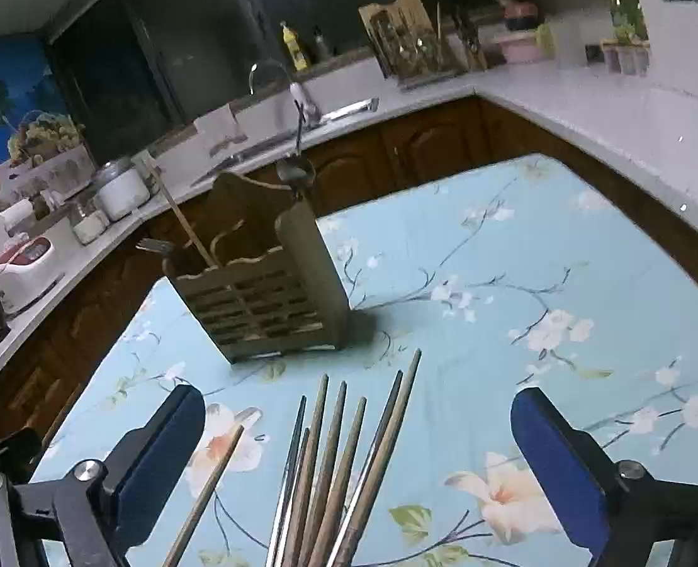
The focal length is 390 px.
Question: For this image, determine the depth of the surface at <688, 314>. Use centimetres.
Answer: around 22.0cm

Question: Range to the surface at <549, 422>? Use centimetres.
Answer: around 8.4cm

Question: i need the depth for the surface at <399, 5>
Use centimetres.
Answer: around 134.9cm

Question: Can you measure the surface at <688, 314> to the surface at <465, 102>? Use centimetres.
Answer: around 114.4cm

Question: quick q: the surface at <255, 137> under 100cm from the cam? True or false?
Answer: false

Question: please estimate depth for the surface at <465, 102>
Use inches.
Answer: around 45.8in

